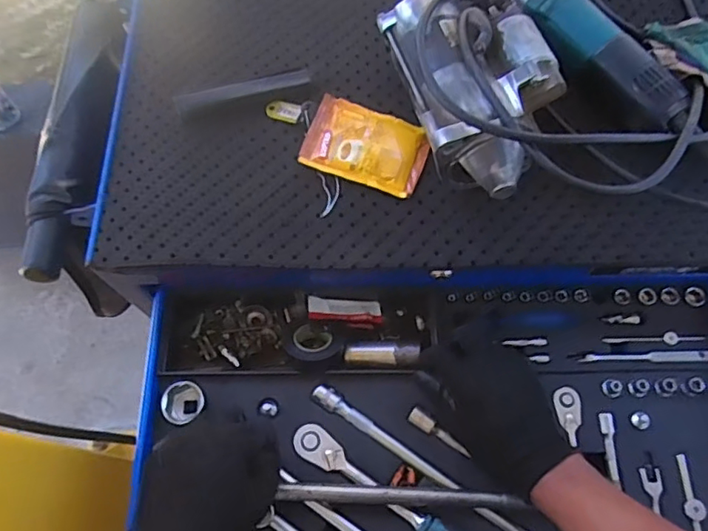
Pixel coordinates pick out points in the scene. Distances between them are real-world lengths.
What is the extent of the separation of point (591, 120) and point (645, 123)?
0.068 m

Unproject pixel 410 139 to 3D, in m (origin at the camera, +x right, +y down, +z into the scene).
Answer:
(0.058, -0.128, 0.586)

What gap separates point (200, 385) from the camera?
22.55 inches

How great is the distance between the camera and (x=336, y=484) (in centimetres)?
53.8

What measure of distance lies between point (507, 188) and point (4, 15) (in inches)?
90.99

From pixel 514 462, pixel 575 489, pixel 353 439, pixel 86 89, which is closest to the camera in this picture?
pixel 575 489

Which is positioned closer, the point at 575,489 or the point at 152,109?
the point at 575,489

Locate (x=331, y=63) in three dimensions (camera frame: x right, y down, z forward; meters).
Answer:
(-0.025, -0.223, 0.635)

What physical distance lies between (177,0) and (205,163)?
0.233m

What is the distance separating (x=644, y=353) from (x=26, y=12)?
7.835ft

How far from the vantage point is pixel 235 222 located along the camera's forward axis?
55.6 cm

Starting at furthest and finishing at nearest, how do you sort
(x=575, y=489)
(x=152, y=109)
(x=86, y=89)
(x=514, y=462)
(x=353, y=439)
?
(x=86, y=89) > (x=152, y=109) > (x=353, y=439) > (x=514, y=462) > (x=575, y=489)

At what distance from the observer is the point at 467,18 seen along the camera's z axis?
0.545 m

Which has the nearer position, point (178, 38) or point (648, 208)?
point (648, 208)

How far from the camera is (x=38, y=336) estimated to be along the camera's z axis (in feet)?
5.059

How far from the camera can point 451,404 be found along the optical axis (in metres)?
0.541

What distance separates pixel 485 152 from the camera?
0.500 meters

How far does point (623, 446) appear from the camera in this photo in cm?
54.7

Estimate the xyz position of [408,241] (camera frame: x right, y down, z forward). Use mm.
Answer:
(51, -23, 550)

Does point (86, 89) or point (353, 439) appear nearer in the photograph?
point (353, 439)

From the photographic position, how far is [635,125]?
551 millimetres

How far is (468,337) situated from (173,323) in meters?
0.308

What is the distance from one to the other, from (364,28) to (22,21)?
6.641ft
